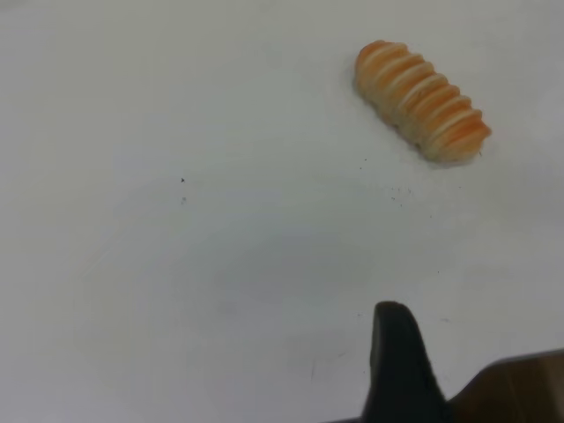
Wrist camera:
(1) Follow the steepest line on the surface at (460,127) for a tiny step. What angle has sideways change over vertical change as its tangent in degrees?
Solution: 74°.
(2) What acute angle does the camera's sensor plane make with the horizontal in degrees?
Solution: 28°.
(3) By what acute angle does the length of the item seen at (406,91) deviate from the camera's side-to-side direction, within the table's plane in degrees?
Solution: 56°.
